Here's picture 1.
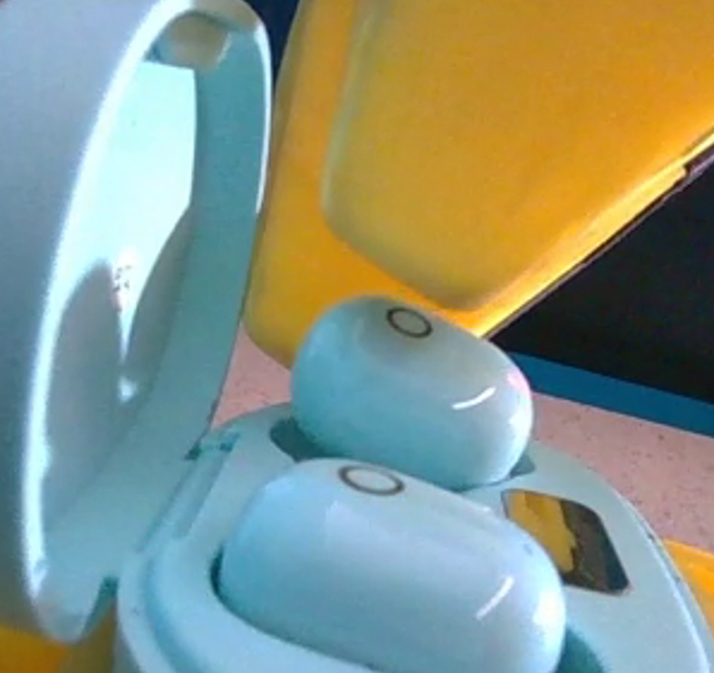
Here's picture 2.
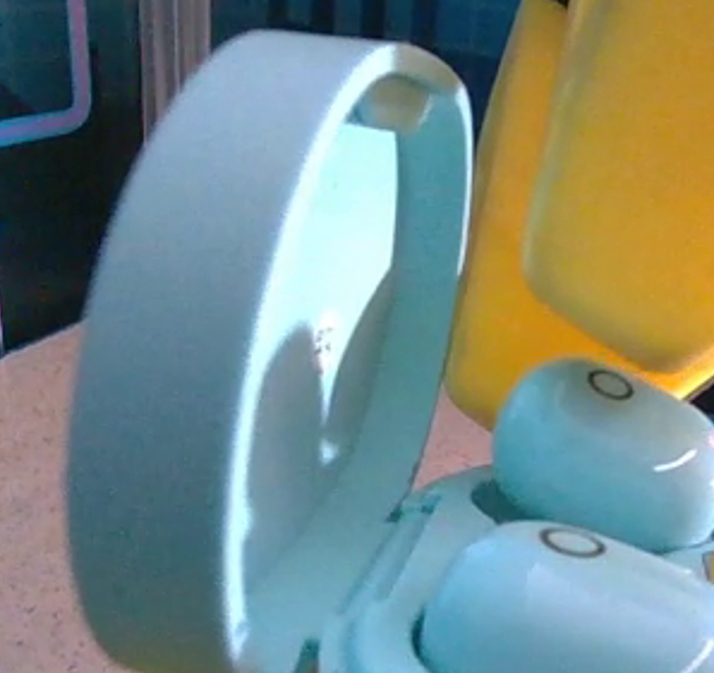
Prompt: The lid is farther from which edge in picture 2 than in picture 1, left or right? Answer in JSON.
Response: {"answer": "left"}

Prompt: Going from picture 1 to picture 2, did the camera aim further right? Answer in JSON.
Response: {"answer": "no"}

